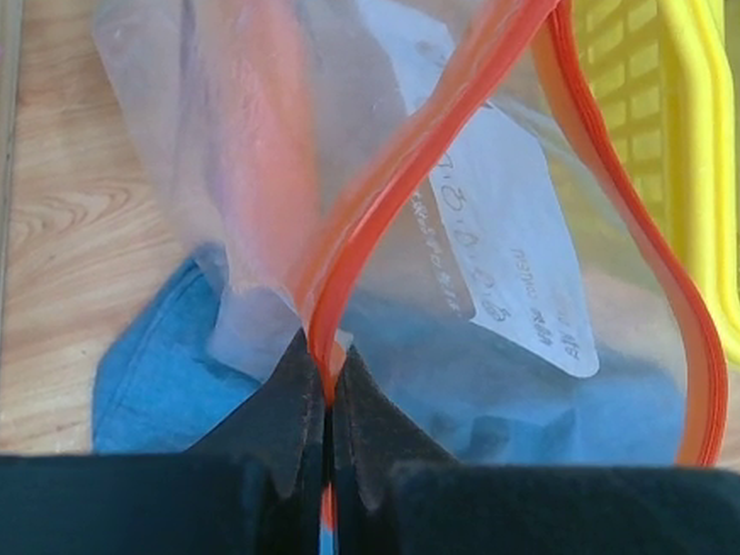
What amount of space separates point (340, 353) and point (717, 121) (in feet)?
0.420

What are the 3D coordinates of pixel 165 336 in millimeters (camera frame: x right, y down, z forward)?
(-120, 35, 384)

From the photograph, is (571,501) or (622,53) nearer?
(571,501)

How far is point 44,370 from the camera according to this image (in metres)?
0.406

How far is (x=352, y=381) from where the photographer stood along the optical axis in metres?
0.112

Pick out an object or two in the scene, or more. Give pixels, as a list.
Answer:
- clear zip-top bag (459, 243)

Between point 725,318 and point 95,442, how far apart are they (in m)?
0.344

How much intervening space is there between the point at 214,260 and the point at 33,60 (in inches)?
6.87

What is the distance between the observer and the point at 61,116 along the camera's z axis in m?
0.401

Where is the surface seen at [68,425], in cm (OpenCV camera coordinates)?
(-19.1, 9.4, 40.9)

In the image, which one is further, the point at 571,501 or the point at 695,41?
the point at 695,41

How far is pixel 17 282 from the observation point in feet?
1.321

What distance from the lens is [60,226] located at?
403 mm

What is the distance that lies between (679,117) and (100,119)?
1.103 feet

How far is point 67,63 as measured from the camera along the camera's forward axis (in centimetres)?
39.9

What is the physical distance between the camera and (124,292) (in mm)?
408

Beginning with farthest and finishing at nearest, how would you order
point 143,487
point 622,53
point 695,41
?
point 622,53
point 695,41
point 143,487

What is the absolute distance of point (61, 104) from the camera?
0.400 metres
